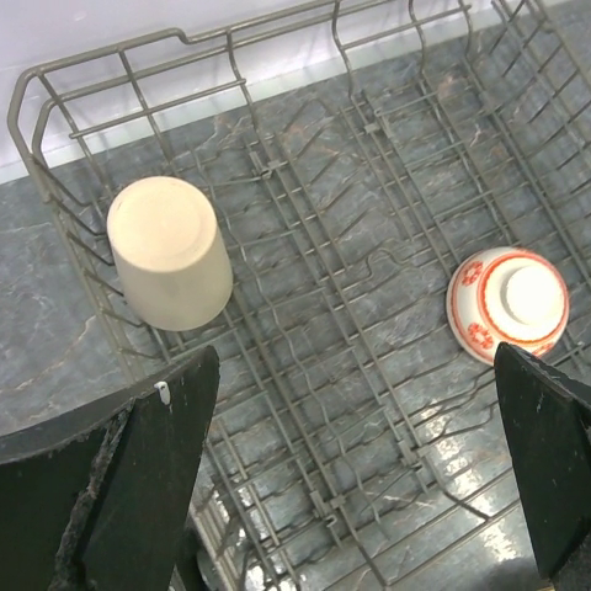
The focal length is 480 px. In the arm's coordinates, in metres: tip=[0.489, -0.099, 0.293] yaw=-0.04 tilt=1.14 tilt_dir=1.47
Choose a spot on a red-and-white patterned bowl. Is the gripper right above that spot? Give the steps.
Red-and-white patterned bowl: pixel (506, 292)
Spot straight below the gripper: (314, 400)
Offset right in the picture ≈ 0.152 m
Offset up in the picture ≈ 0.084 m
Picture right, in the arm's axes = (cos(yaw), sin(yaw)) = (cos(-0.04), sin(-0.04)) = (0.999, -0.040)
Picture up, in the arm's axes = (-sin(yaw), cos(yaw)) = (0.040, 0.999)
Move = offset right · picture right + offset up · picture up = 0.152 · (0.999, -0.040) + 0.084 · (0.040, 0.999) = (0.155, 0.078) m
Target = tip + move = (0.489, -0.099) + (0.155, 0.078) = (0.644, -0.021) m
Length of the move = √(0.155² + 0.078²) = 0.174 m
Lined up (within 0.02 m)? 0.174 ≥ 0.02, so no
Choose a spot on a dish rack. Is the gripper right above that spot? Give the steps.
Dish rack: pixel (356, 473)
Spot straight below the gripper: (314, 400)
Offset right in the picture ≈ 0.036 m
Offset up in the picture ≈ -0.061 m
Picture right, in the arm's axes = (cos(yaw), sin(yaw)) = (cos(-0.04), sin(-0.04)) = (0.999, -0.040)
Picture up, in the arm's axes = (-sin(yaw), cos(yaw)) = (0.040, 0.999)
Move = offset right · picture right + offset up · picture up = 0.036 · (0.999, -0.040) + (-0.061) · (0.040, 0.999) = (0.034, -0.062) m
Target = tip + move = (0.489, -0.099) + (0.034, -0.062) = (0.523, -0.161) m
Length of the move = √(0.034² + (-0.062)²) = 0.071 m
Lined up (within 0.02 m)? 0.071 ≥ 0.02, so no
